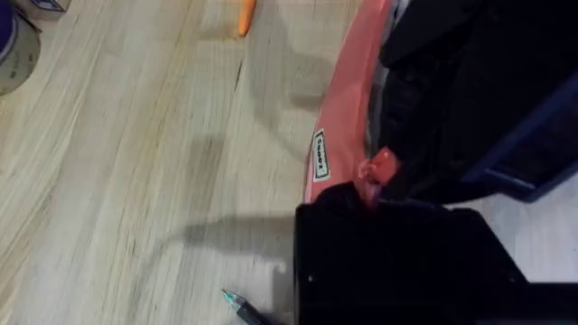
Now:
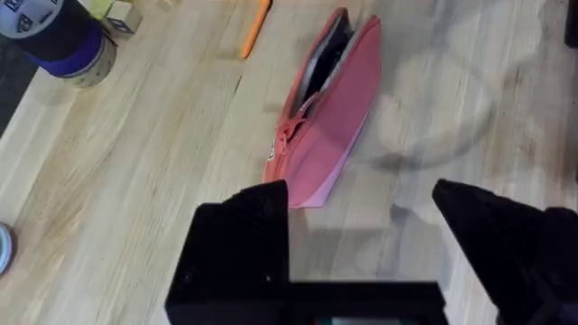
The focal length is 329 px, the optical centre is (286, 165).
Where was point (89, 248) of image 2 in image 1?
out of view
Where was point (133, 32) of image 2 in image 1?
[63, 9]
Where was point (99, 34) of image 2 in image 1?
[9, 12]
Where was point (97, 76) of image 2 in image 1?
[12, 78]
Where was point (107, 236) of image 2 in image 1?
out of view
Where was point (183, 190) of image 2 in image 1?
[181, 241]
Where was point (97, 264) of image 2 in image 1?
out of view
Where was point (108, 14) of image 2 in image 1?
out of view
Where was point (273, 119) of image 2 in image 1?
[299, 119]
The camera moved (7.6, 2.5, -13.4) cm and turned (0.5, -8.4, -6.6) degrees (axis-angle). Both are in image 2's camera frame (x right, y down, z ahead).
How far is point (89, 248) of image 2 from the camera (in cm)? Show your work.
Same point in image 1: out of view, so can't triangulate
Depth by eye ≈ 40.7 cm
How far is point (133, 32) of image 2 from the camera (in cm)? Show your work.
Same point in image 1: (63, 9)
Lens distortion: small
Corrected for the turn = (63, 9) rotated by (-0.5, 8.4, 6.6) degrees = (145, 4)
Shift in y = 4 - 32 = -28 px
Pixels from centre = 4 - 165 = -161 px
Depth = (focal length * move down - pixels from centre * move ahead) / shift = (329 * 2.5 - (-161) * (-13.4)) / (-28) = (822.5 - 2157.4) / (-28) = -1334.9 / (-28) = 47.7 cm
